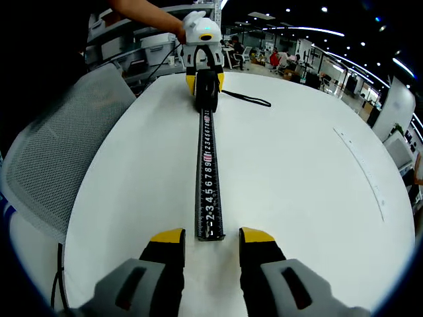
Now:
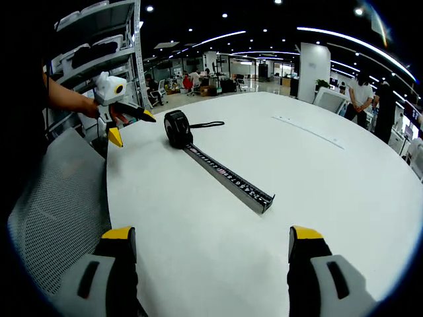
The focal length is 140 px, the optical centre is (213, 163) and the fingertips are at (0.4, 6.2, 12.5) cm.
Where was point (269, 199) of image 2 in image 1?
[219, 232]
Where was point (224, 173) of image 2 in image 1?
[207, 161]
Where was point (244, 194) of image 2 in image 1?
[200, 202]
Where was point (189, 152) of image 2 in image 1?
[201, 120]
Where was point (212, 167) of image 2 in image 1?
[203, 147]
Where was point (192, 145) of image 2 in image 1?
[211, 113]
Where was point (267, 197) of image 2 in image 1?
[218, 228]
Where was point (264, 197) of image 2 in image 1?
[216, 224]
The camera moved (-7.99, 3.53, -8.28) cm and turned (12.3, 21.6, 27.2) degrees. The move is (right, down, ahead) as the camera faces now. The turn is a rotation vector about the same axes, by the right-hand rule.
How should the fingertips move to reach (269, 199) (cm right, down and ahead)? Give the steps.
Match in image 1: (219, 232)
Lens distortion: small
Without the rotation = (219, 232) rotated by (-12.3, -21.6, -27.2) degrees = (208, 275)
Parallax in y = 275 - 199 = 76 px
Pixels from centre = 275 - 163 = 112 px
Depth = (focal length · move down - pixels from centre · move ahead) / parallax = (140 · 3.53 - 112 · (-8.28)) / 76 = (494.2 - (-927.36)) / 76 = 1421.56 / 76 = 18.7 cm
Right of the camera ≈ 8.0 cm
Down from the camera ≈ 5.2 cm
From the fingertips = (right, down, depth) - fingertips = (8.0, 5.2, 18.7) - (0.4, 6.2, 12.5) = (7.6, -1.0, 6.2) cm
Is that point where the fingertips would close? no
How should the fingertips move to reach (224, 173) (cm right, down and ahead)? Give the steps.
Match in image 1: (207, 161)
Lens distortion: small
Without the rotation = (207, 161) rotated by (-12.3, -21.6, -27.2) degrees = (159, 209)
Parallax in x = 159 - 224 = -65 px
Pixels from centre = 159 - 213 = -54 px
Depth = (focal length · move right - pixels from centre · move ahead) / parallax = (140 · (-7.99) - (-54) · (-8.28)) / (-65) = (-1118.6 - 447.12) / (-65) = -1565.72 / (-65) = 24.1 cm
Right of the camera = (x - centre x) · depth / focal length = (224 - 213) · 24.1 / 140 = 1.9 cm
Down from the camera = (y - centre y) · depth / focal length = (173 - 163) · 24.1 / 140 = 1.7 cm
From the fingertips = (right, down, depth) - fingertips = (1.9, 1.7, 24.1) - (0.4, 6.2, 12.5) = (1.5, -4.5, 11.6) cm
Is that point where the fingertips would close? no
